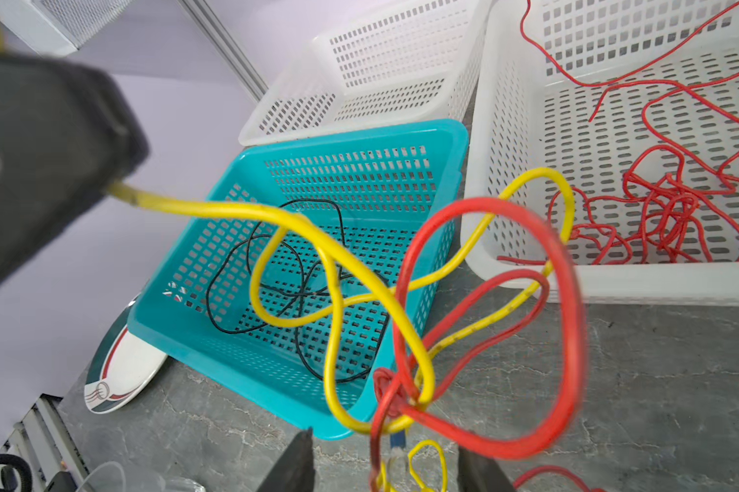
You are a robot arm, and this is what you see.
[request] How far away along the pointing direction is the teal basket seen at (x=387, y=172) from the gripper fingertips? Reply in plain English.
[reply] Still 30.6 cm.
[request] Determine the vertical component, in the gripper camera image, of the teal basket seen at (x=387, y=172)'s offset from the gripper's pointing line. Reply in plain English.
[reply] Move 0.7 cm up.
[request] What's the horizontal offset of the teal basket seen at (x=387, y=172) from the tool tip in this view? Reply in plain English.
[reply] 0.7 cm to the right, roughly.
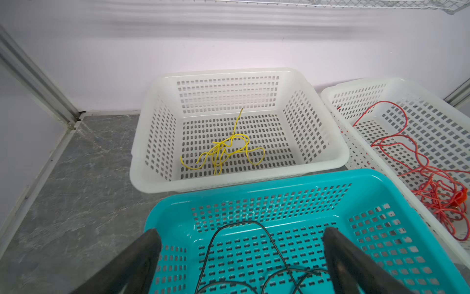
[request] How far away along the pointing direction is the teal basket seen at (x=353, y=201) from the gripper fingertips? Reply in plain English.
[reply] Still 14.9 cm.
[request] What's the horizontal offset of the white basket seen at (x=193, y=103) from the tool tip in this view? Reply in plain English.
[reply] 10.8 cm to the left, roughly.
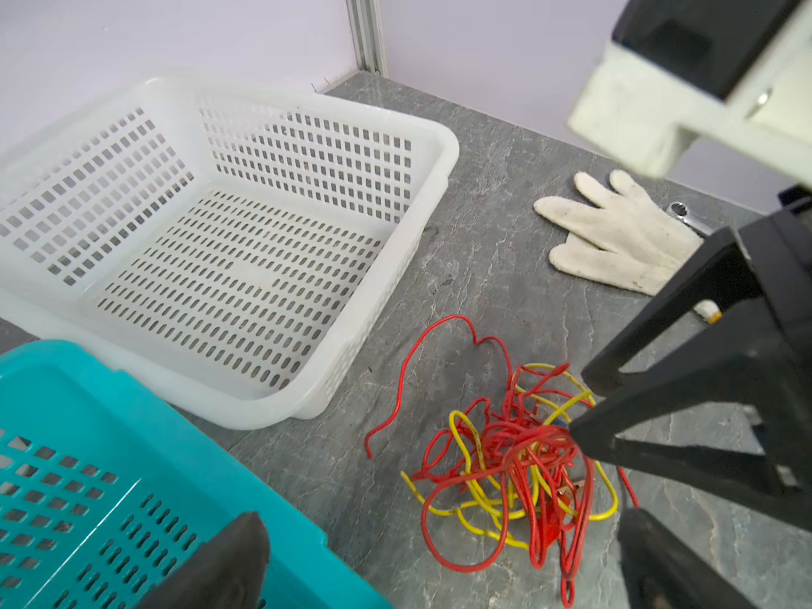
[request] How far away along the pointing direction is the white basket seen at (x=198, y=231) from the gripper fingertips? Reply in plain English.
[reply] Still 33.4 cm.
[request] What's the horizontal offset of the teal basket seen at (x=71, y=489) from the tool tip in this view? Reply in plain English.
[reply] 22.2 cm to the left, roughly.
